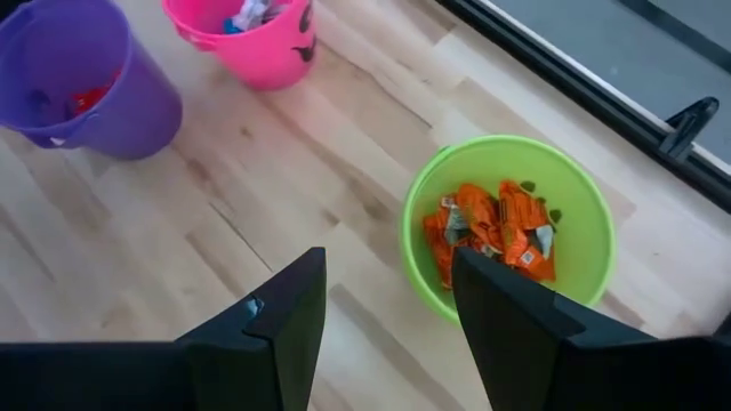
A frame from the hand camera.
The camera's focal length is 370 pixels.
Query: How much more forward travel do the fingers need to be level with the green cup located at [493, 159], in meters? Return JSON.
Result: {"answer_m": 0.200}
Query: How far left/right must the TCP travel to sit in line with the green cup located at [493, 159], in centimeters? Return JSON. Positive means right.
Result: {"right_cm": 9.6}
